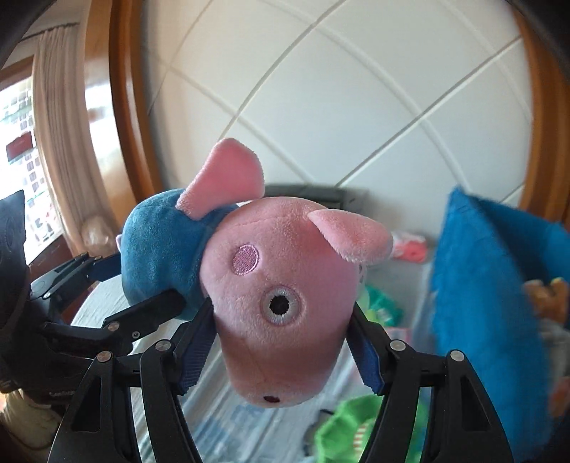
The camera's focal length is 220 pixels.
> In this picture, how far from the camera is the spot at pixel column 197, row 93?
64.5cm
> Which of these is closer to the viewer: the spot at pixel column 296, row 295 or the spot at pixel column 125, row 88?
the spot at pixel column 296, row 295
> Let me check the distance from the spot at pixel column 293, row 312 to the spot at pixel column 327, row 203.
54.8cm
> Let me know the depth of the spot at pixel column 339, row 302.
8.8cm
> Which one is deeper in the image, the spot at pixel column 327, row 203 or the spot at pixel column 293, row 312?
the spot at pixel column 327, row 203
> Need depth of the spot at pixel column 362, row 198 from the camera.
67.5cm
